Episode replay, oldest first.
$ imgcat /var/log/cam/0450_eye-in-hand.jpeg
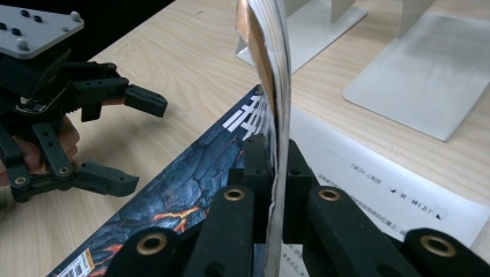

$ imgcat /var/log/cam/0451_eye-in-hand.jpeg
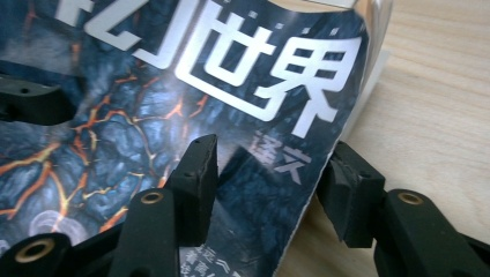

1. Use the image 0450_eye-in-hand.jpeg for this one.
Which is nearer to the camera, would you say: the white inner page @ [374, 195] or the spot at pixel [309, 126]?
white inner page @ [374, 195]
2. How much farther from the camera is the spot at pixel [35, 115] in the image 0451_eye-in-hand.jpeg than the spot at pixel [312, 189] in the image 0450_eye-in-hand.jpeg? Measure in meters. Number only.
0.040
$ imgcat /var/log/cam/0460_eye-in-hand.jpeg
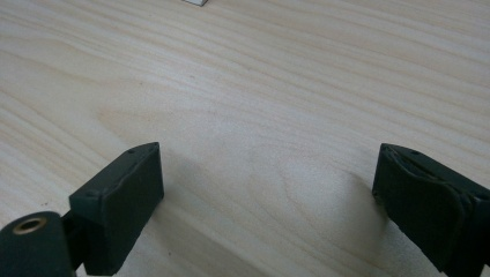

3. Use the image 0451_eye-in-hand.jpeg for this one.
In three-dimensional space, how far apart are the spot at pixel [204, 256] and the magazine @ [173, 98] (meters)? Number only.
0.067
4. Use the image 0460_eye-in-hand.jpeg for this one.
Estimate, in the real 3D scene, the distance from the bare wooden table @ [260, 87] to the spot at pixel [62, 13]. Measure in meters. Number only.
0.134
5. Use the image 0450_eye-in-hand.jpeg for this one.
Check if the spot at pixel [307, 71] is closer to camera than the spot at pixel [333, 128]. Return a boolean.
false
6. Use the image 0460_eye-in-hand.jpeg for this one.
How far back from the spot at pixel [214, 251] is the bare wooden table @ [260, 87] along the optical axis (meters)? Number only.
0.035
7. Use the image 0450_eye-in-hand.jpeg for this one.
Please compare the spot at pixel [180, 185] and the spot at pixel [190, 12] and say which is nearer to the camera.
spot at pixel [180, 185]
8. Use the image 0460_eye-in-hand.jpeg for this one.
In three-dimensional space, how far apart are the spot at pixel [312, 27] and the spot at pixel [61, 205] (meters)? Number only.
0.152
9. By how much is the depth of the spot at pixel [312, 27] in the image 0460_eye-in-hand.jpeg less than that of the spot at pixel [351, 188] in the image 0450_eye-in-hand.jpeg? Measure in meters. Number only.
0.023
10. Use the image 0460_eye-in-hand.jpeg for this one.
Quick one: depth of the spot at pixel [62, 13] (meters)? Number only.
0.155
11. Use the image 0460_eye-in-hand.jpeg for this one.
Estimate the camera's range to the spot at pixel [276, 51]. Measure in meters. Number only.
0.138
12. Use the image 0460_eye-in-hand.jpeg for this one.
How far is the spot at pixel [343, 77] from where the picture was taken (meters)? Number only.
0.129
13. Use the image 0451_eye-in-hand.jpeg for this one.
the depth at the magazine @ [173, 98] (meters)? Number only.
0.111
